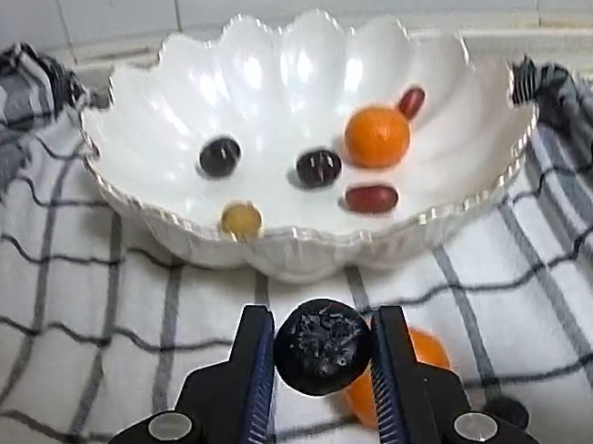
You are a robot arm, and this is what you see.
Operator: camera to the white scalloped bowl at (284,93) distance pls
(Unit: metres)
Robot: 0.444
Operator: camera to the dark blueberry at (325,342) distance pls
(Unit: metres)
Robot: 0.117
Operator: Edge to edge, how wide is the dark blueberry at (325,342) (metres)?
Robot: 0.022
